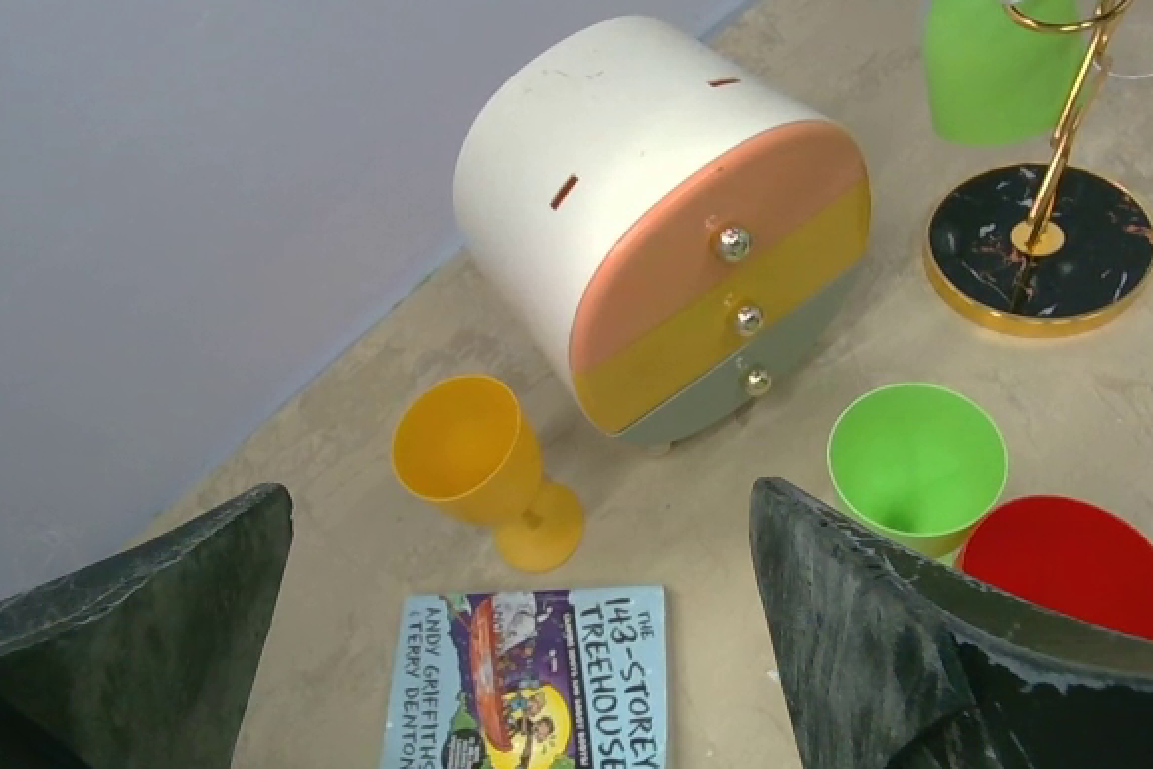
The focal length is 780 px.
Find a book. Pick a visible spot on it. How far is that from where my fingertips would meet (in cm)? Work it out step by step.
Where the fingertips would meet: at (517, 498), depth ≈ 14.8 cm
Book: at (535, 688), depth ≈ 52.3 cm
Forward = object depth - fingertip depth = 52.3 - 14.8 = 37.5 cm
Right of the fingertips ≈ -0.9 cm
Down from the fingertips ≈ 19.2 cm
Distance = √(forward² + right² + down²) = √(37.5² + (-0.9)² + 19.2²) = 42.1 cm
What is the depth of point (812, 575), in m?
0.113
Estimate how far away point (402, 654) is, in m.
0.562
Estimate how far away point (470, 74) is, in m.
0.699
